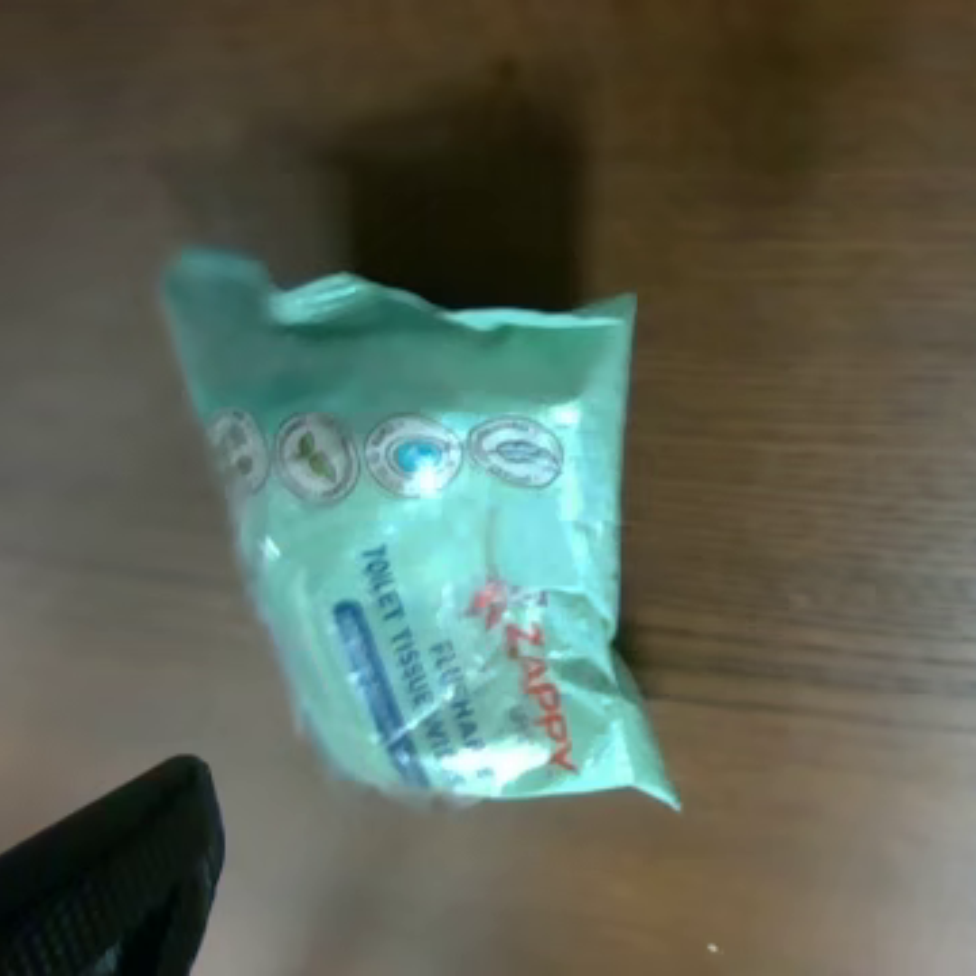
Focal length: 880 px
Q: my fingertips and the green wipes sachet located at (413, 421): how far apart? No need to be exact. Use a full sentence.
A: From the end effector fingertips to the green wipes sachet located at (413, 421) it is 2 in.
